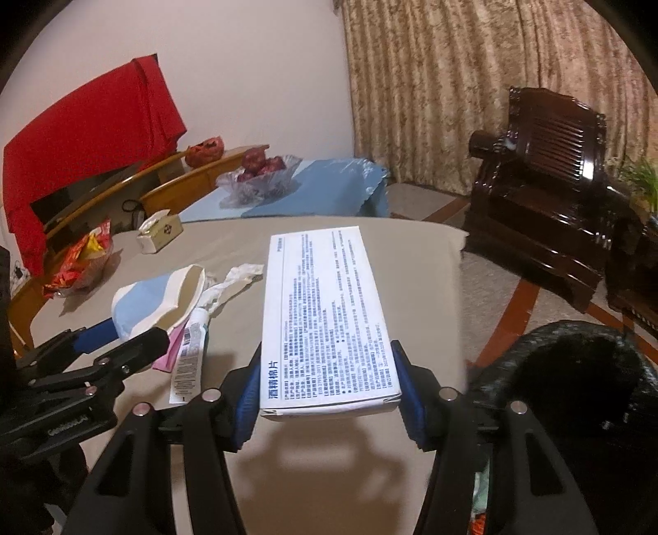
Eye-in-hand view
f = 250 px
(1) Compute the depth of the spot at (434, 124) in camera coordinates. No need to be exact. Write numbers in words.
Solution: One hundred sixty-six centimetres
(2) If you measured straight from the spot at (434, 124) to the spot at (214, 201) with a ruler, what would you get? No need to be exact. Write numbers in words.
Solution: One hundred eighty-four centimetres
(3) Please report the distance between the lens and the spot at (478, 387). No need to be exact. Write numbers in words.
Solution: Seventeen centimetres
